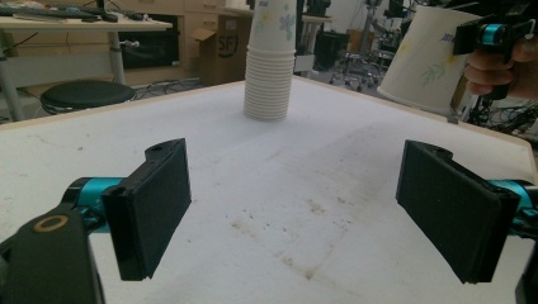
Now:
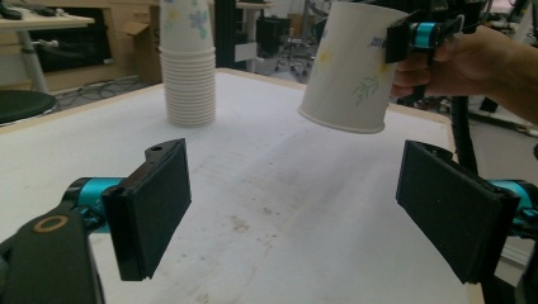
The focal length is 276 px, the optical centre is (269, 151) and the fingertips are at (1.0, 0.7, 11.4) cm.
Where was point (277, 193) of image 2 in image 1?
[349, 186]
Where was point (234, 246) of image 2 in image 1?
[312, 224]
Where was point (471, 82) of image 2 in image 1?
out of view
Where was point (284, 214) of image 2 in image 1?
[357, 205]
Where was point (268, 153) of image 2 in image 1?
[338, 151]
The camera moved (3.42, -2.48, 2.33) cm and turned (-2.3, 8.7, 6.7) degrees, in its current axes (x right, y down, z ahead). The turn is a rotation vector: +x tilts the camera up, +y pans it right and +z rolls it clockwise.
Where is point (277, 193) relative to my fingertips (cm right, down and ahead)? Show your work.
Match in image 1: (349, 186)
Lens distortion: small
Corrected for the turn = (349, 186) rotated by (2.3, -8.7, -6.7) degrees = (308, 167)
Parallax in x = 308 - 277 = 31 px
Pixels from centre = 308 - 269 = 39 px
Depth = (focal length * move right - pixels from centre * move ahead) / parallax = (276 * 3.42 - 39 * 2.33) / 31 = (943.92 - 90.87) / 31 = 853.05 / 31 = 27.5 cm
Right of the camera = (x - centre x) * depth / focal length = (277 - 269) * 27.5 / 276 = 0.8 cm
Down from the camera = (y - centre y) * depth / focal length = (193 - 151) * 27.5 / 276 = 4.2 cm
From the fingertips = (right, down, depth) - fingertips = (0.8, 4.2, 27.5) - (1.0, 0.7, 11.4) = (-0.2, 3.5, 16.1) cm
If I closed now, would that point be between the fingertips? no
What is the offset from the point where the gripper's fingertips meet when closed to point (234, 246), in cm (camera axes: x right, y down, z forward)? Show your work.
Match in image 1: (312, 224)
Lens distortion: small
Corrected for the turn = (312, 224) rotated by (2.3, -8.7, -6.7) degrees = (277, 208)
Parallax in x = 277 - 234 = 43 px
Pixels from centre = 277 - 269 = 8 px
Depth = (focal length * move right - pixels from centre * move ahead) / parallax = (276 * 3.42 - 8 * 2.33) / 43 = (943.92 - 18.64) / 43 = 925.28 / 43 = 21.5 cm
Right of the camera = (x - centre x) * depth / focal length = (234 - 269) * 21.5 / 276 = -2.7 cm
Down from the camera = (y - centre y) * depth / focal length = (246 - 151) * 21.5 / 276 = 7.4 cm
From the fingertips = (right, down, depth) - fingertips = (-2.7, 7.4, 21.5) - (1.0, 0.7, 11.4) = (-3.7, 6.7, 10.1) cm
If I closed now, would that point be between the fingertips? no
